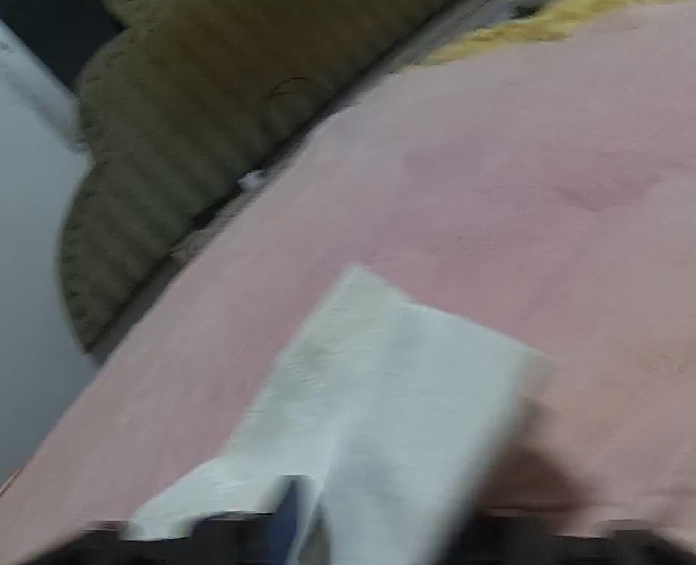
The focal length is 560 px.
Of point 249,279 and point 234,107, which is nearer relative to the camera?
point 249,279

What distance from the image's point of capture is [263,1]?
137.6 cm

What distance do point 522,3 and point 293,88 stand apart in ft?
2.75

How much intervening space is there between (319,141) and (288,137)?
0.83 metres

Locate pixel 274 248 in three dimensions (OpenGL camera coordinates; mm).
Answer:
(-58, 27, -444)

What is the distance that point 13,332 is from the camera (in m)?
1.39

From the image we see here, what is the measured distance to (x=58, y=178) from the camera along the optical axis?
137.1 centimetres

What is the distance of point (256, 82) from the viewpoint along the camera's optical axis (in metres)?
1.42

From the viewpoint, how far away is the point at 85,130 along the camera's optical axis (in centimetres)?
133.8

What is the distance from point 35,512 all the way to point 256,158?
1158 millimetres

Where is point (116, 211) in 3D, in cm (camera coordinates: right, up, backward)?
(-60.8, 20.0, -139.2)

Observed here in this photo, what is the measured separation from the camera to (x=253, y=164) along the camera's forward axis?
1.46 meters

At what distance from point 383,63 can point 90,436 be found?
1312 millimetres

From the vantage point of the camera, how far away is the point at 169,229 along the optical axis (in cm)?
143.0

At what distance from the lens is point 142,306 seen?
1.47 metres

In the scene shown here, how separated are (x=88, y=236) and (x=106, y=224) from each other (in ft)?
0.19

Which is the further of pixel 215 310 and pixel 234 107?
pixel 234 107

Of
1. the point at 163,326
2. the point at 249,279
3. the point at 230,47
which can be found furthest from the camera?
the point at 230,47

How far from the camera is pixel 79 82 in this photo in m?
1.31

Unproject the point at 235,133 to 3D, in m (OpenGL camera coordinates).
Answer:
(-0.295, 0.396, -1.432)

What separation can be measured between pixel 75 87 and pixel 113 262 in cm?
51.8

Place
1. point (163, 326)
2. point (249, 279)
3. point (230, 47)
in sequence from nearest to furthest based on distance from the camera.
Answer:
point (249, 279) → point (163, 326) → point (230, 47)
